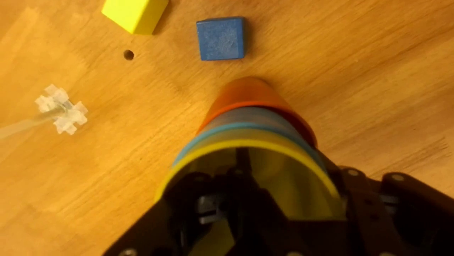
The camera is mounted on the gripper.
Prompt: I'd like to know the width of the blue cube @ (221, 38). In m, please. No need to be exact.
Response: roughly 0.03 m

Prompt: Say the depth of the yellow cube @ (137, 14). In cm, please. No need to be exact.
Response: It's about 19 cm away.

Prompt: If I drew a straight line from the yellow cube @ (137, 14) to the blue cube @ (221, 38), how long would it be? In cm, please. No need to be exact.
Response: Around 7 cm, point to point.

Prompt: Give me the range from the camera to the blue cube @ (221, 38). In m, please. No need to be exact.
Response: Around 0.19 m.

